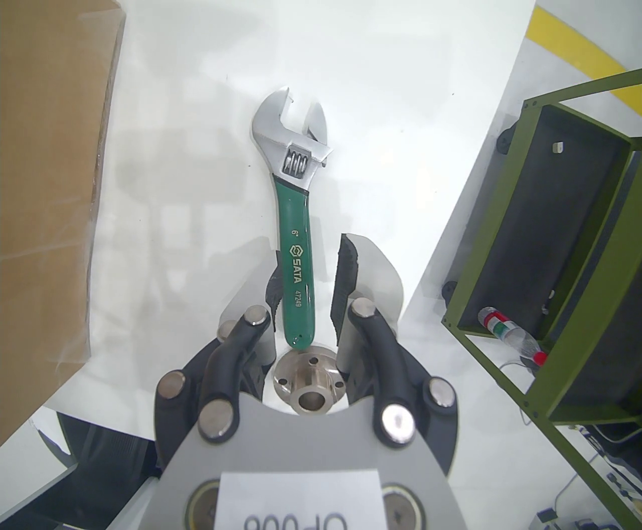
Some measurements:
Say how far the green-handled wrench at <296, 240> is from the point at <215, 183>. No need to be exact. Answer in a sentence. The segment joining the green-handled wrench at <296, 240> and the point at <215, 183> has a length of 6 cm.
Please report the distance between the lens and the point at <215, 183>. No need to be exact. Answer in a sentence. The estimated depth of the point at <215, 183> from the camera is 14 cm.
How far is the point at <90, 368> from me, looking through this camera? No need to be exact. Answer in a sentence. The range from the camera to the point at <90, 368> is 18 cm.
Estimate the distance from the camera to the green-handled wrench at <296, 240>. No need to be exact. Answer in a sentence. The picture puts the green-handled wrench at <296, 240> at a depth of 14 cm.
